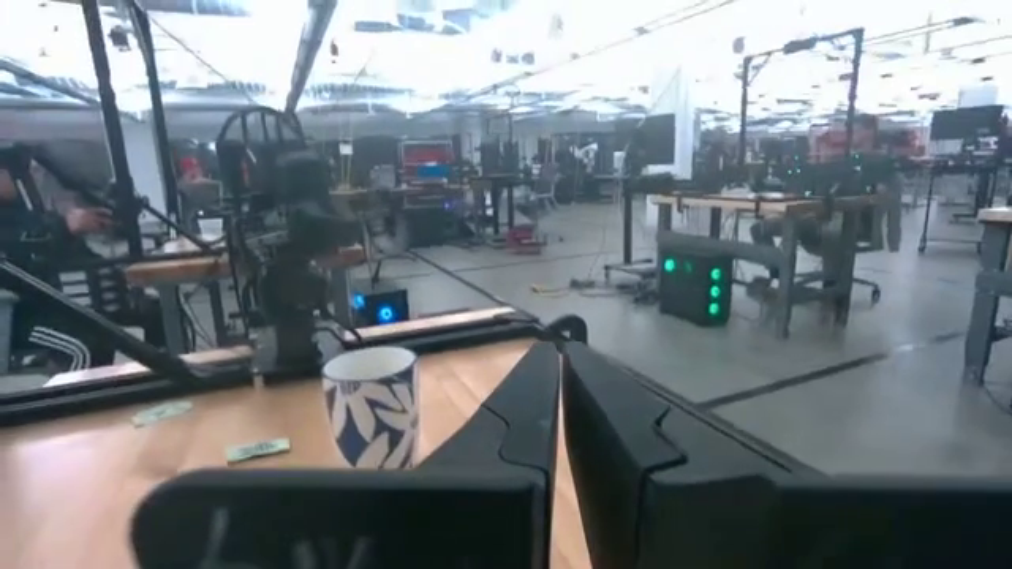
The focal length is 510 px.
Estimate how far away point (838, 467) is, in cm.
198.7
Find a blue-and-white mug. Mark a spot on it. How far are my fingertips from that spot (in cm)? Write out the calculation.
Where the fingertips would meet: pixel (554, 371), depth ≈ 10.9 cm
Blue-and-white mug: pixel (377, 408), depth ≈ 43.4 cm
Forward = object depth - fingertip depth = 43.4 - 10.9 = 32.5 cm
Right of the fingertips ≈ -11.9 cm
Down from the fingertips ≈ 8.7 cm
Distance = √(forward² + right² + down²) = √(32.5² + (-11.9)² + 8.7²) = 35.7 cm
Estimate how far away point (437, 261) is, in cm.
583.5
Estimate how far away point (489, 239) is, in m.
6.362
